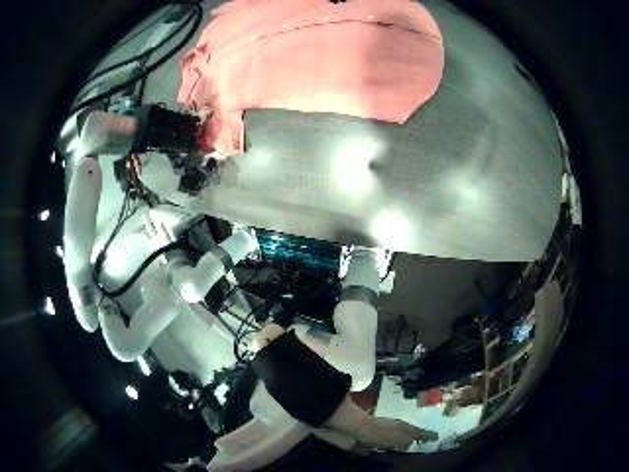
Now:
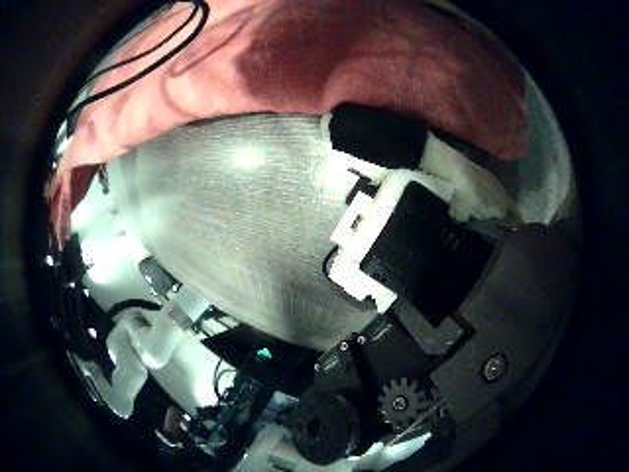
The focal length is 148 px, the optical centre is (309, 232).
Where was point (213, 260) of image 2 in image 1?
[286, 174]
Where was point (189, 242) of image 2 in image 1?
[271, 168]
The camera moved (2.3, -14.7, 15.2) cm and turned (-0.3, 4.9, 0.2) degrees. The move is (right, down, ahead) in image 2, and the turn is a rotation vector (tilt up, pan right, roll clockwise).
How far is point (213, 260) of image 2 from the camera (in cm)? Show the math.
Match in image 1: (286, 174)
Lens distortion: too large to triangulate
Estimated depth ≈ 12.8 cm
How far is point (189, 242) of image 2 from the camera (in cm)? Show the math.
Match in image 1: (271, 168)
Lens distortion: too large to triangulate
Estimated depth ≈ 13.2 cm
